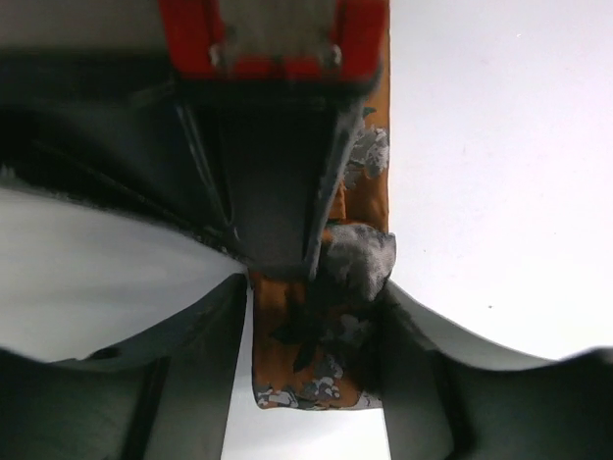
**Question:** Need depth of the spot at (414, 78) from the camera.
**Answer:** Somewhere near 14.2 cm.

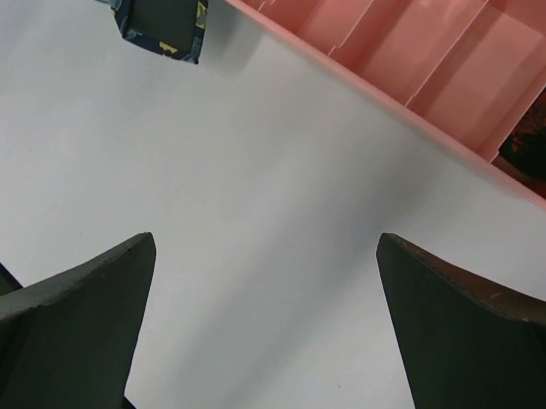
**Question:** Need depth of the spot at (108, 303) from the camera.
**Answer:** Somewhere near 10.7 cm.

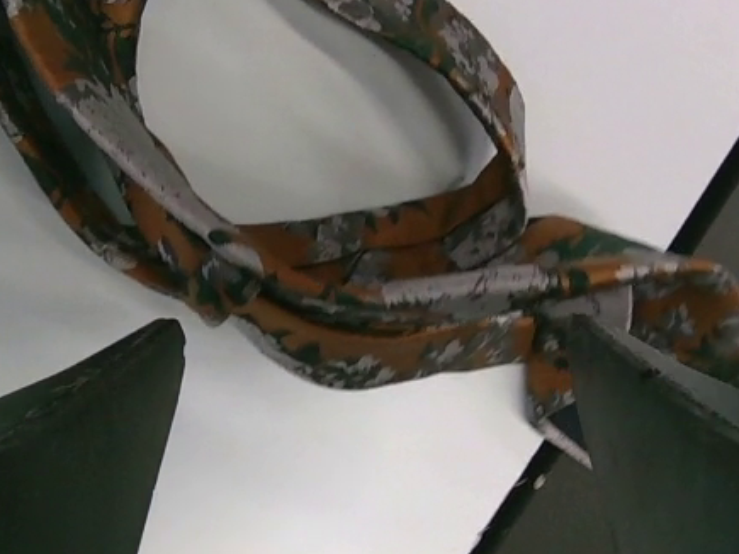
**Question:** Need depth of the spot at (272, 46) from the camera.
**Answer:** Somewhere near 19.3 cm.

